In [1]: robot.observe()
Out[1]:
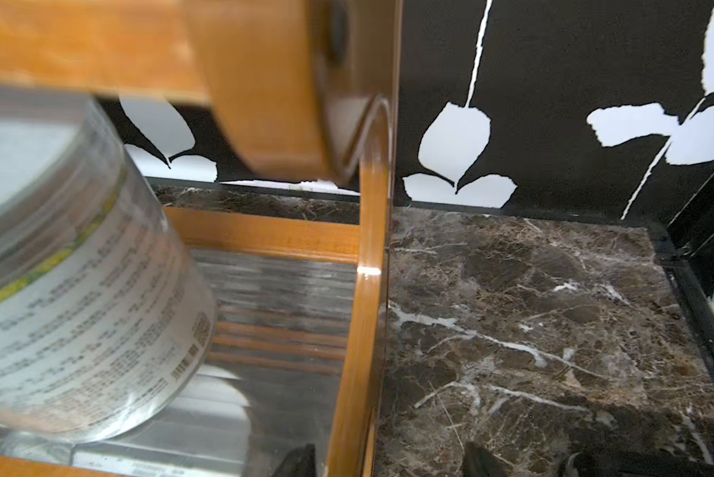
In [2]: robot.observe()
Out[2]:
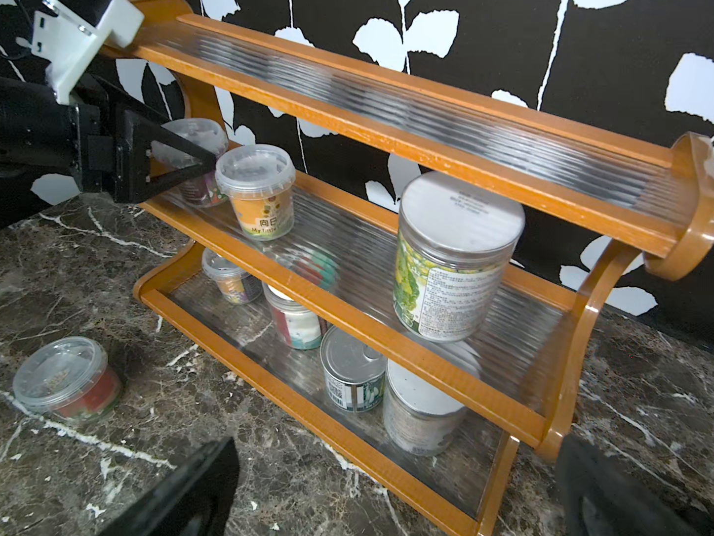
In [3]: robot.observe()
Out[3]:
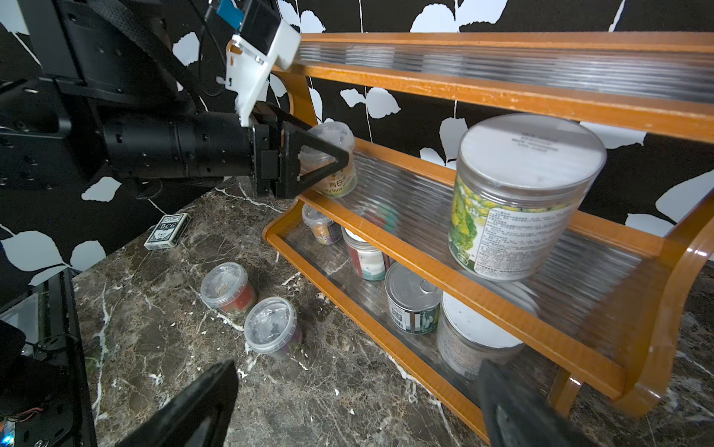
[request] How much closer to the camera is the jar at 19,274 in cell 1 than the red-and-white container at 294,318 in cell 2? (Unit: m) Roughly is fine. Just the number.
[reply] 0.29
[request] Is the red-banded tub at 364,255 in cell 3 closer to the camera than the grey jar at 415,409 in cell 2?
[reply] No
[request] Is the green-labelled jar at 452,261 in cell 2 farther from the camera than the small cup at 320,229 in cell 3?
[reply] No
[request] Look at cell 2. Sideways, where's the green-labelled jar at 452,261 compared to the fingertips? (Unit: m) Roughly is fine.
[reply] right: 0.04
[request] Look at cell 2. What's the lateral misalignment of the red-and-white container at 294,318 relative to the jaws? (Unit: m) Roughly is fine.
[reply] left: 0.11
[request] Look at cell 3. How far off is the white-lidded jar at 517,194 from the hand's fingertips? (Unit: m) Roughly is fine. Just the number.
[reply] 0.14
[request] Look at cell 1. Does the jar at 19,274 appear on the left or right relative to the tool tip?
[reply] left
